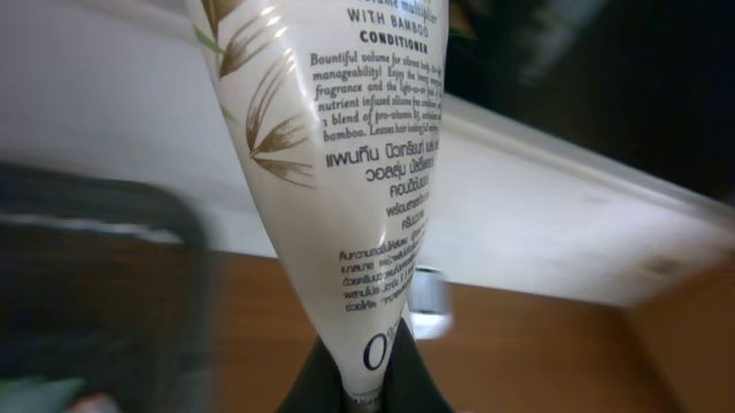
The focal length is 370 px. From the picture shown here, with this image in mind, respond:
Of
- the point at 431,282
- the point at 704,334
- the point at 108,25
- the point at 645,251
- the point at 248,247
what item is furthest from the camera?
the point at 704,334

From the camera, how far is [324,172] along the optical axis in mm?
70

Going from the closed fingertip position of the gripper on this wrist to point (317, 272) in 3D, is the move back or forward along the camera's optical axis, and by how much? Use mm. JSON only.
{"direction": "back", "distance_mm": 21}

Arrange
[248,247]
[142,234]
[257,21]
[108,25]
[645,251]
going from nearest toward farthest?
[257,21] < [108,25] < [142,234] < [248,247] < [645,251]

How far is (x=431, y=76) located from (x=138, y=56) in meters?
0.41

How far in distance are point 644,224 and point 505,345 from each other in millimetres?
400

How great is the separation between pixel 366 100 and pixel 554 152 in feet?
1.97

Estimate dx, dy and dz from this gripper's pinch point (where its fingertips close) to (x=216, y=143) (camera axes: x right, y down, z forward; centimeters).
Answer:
(-19.5, -11.5, 38.3)

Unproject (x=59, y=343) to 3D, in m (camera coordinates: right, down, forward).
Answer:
(-0.377, 0.166, 0.448)

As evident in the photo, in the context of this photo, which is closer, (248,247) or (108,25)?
(108,25)

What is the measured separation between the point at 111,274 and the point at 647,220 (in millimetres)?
1007

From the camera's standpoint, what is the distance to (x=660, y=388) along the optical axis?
3.205 ft

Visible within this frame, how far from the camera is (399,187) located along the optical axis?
0.07 meters

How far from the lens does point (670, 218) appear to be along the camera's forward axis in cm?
79.8

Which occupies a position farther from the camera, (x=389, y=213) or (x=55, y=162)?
(x=55, y=162)

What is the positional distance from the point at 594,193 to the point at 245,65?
76.1 cm

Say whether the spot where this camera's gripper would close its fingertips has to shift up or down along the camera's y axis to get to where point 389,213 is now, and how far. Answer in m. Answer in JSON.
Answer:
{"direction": "up", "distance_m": 0.032}

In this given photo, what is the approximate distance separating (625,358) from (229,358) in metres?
1.01

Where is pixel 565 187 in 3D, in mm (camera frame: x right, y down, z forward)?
(351, -35, 663)

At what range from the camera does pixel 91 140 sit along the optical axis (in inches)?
17.56

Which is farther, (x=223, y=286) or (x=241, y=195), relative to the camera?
(x=223, y=286)

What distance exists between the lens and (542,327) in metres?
0.92

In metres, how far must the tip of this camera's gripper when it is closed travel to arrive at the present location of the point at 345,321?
0.03

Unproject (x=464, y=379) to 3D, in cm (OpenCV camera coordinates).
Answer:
(18.4, 33.0, 71.3)

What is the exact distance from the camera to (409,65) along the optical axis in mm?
72

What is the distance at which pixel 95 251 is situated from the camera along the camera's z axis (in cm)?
54.9

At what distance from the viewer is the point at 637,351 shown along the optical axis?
103.9 cm
